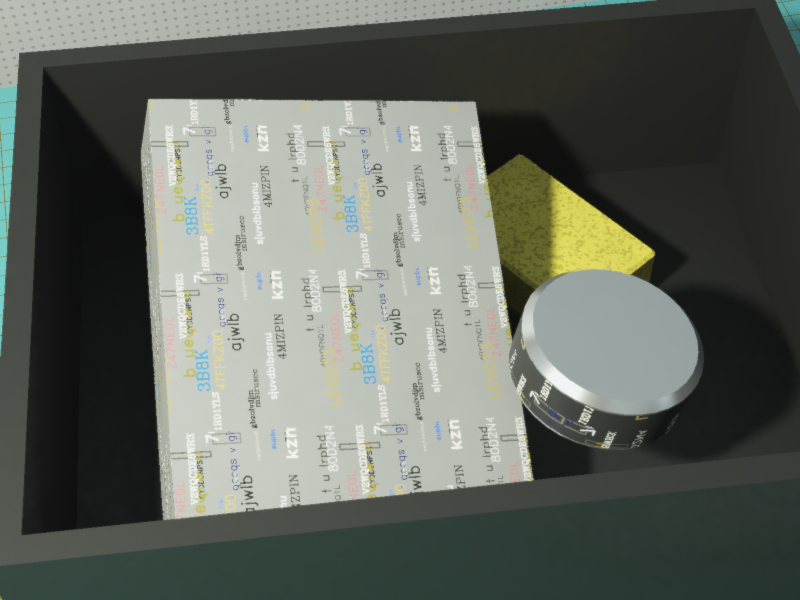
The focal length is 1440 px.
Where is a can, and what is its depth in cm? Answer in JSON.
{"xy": [605, 358], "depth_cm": 64.0}
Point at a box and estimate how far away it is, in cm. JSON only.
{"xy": [324, 304], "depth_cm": 66.4}
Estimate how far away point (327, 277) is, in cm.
66.9
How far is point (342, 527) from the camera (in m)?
0.569
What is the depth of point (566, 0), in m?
1.271
